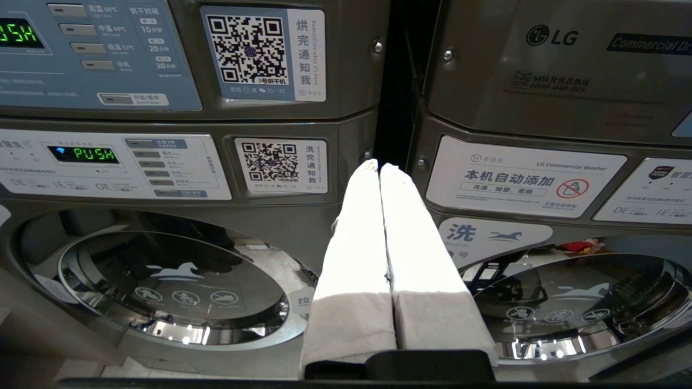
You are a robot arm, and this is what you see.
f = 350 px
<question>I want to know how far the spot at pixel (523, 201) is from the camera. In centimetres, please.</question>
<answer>41.9 cm</answer>
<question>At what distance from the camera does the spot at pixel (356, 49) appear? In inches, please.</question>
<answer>12.1 in</answer>
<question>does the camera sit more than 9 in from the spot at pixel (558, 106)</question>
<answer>yep</answer>
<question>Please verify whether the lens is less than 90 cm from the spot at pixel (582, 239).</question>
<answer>yep</answer>
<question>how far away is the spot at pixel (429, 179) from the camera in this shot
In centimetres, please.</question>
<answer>42.0 cm</answer>
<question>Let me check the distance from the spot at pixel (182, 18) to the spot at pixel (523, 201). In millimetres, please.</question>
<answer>392 mm</answer>
